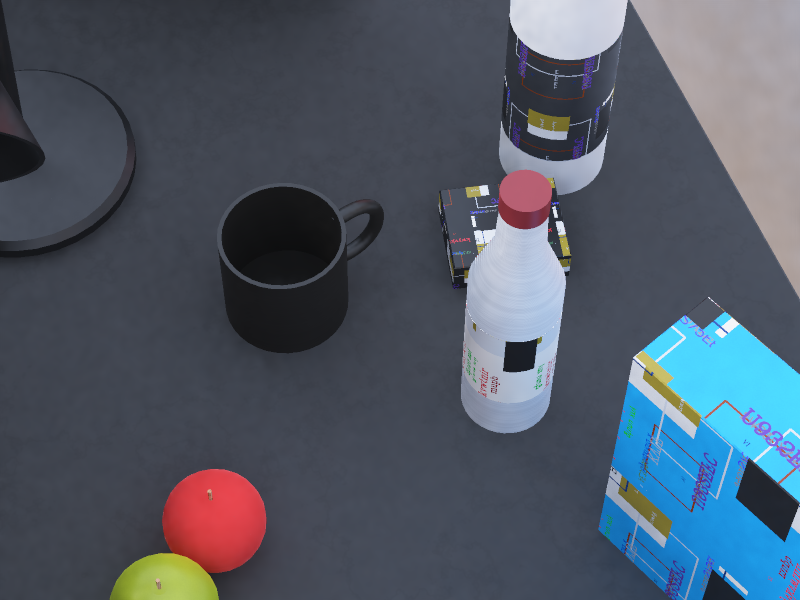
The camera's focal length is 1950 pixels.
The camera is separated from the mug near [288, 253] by 1.36 m.
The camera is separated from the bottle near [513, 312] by 1.17 m.
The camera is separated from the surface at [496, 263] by 1.15 m.
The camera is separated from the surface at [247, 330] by 1.31 m.
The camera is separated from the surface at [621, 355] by 1.32 m.
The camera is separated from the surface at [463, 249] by 1.34 m.
